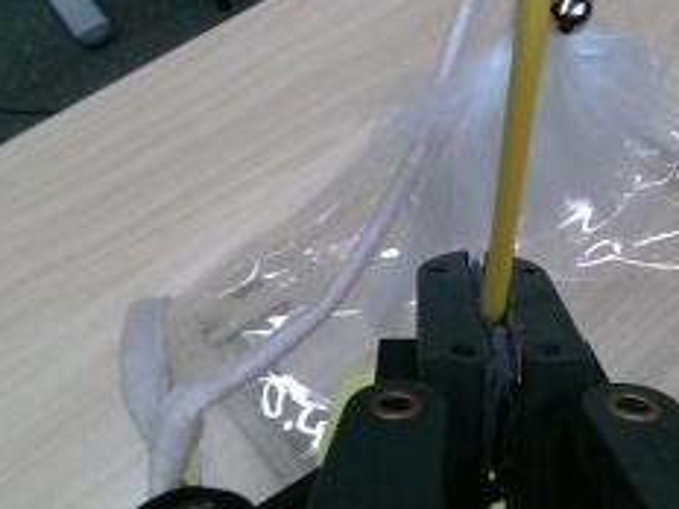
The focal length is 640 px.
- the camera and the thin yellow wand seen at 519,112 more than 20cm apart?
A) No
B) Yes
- A
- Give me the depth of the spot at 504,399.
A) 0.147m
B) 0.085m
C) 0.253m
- B
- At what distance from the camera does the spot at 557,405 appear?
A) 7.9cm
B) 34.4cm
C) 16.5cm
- A
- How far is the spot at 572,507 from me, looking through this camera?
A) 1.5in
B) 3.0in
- B
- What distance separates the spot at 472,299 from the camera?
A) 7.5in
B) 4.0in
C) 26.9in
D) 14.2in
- B
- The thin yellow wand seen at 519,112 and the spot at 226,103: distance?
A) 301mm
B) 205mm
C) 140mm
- A
